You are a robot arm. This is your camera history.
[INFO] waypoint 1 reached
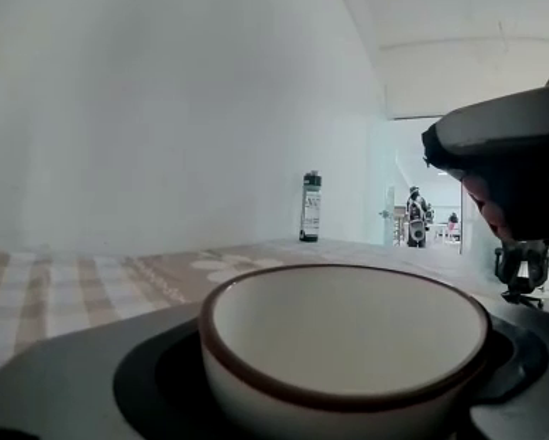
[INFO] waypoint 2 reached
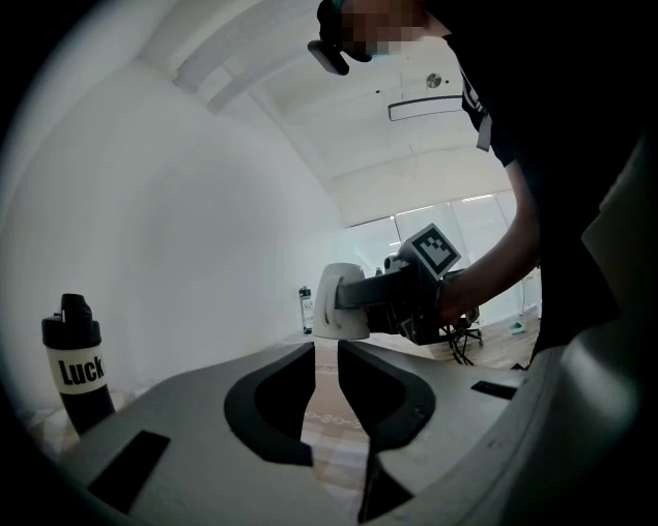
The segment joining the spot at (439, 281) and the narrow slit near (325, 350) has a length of 19.1 inches.
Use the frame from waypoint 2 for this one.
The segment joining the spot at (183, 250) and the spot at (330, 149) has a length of 116.9 inches.
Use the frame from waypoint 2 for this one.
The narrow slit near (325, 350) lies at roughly 20.5 inches from the camera.
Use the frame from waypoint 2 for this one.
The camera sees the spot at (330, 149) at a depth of 97.9 inches.
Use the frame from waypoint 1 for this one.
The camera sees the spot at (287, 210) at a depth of 32.9 inches.
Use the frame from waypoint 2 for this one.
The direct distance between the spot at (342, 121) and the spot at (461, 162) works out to 109.7 inches.
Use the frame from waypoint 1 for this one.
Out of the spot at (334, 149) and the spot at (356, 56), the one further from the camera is the spot at (356, 56).
